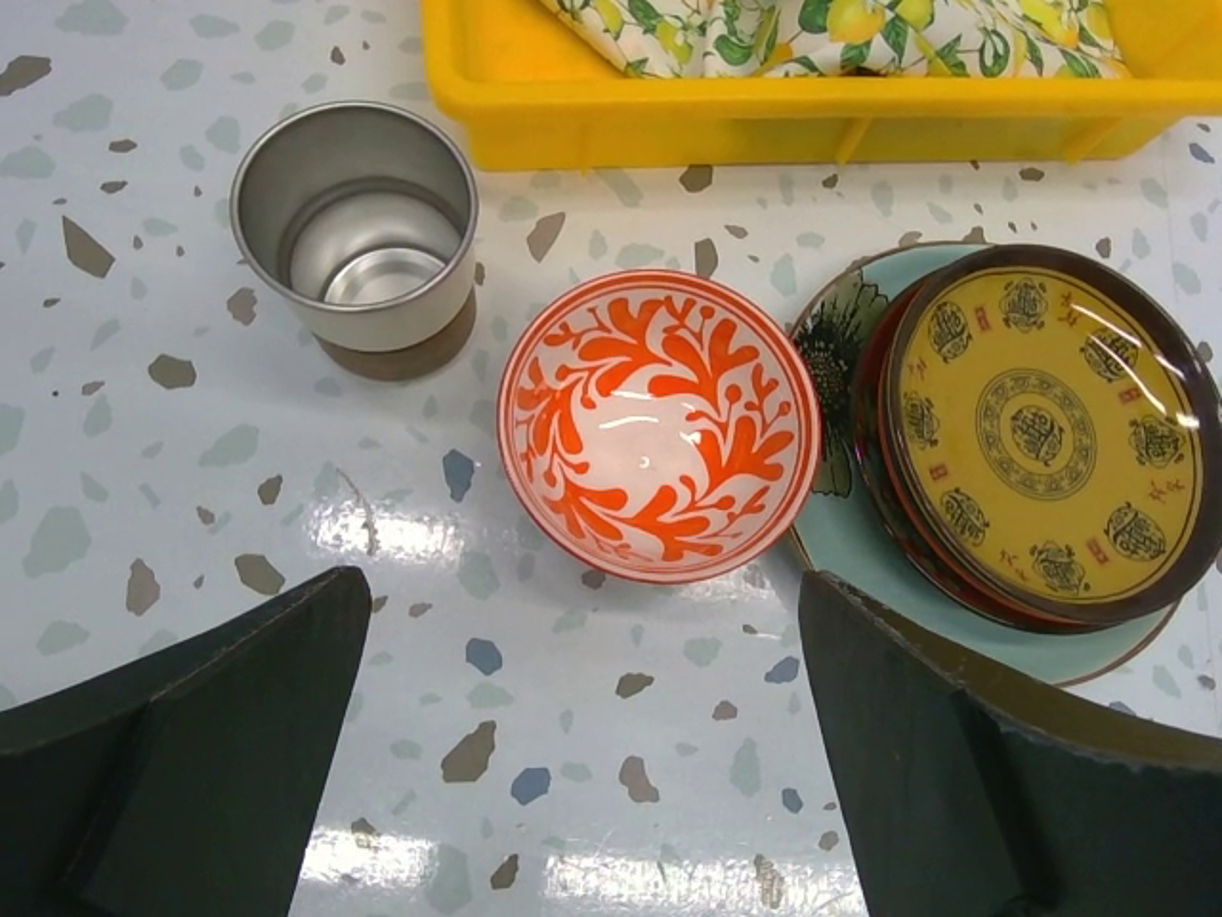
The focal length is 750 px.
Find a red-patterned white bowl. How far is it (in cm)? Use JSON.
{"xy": [659, 426], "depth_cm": 30.5}
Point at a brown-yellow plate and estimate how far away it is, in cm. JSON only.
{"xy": [1041, 436], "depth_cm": 29.5}
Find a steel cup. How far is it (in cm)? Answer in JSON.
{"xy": [358, 218], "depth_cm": 30.0}
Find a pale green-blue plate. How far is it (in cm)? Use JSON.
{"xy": [841, 554], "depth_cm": 29.8}
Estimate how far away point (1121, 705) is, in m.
0.32
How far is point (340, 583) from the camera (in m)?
0.14
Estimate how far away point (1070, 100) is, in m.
0.32
